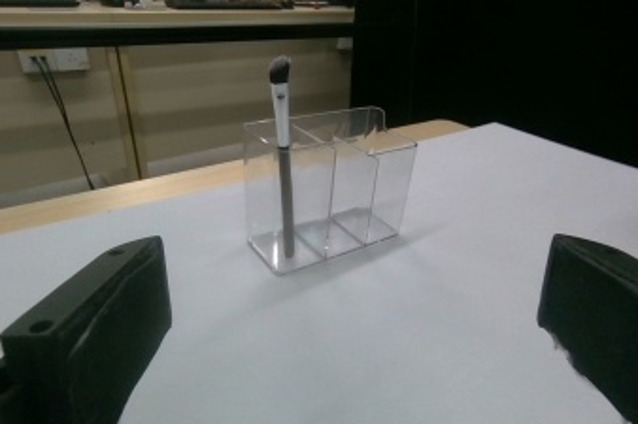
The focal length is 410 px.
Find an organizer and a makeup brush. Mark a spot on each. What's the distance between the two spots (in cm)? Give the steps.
Organizer: at (348, 161), depth ≈ 28.7 cm
Makeup brush: at (280, 66), depth ≈ 22.1 cm
Difference across the image ≈ 5.9 cm
Depth difference = 28.7 − 22.1 = 6.6 cm
Distance = √(difference across the image² + depth difference²) = √(5.9² + 6.6²) = 8.9 cm
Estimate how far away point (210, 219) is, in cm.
37.1
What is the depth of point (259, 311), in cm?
27.3
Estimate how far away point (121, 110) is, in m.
1.316
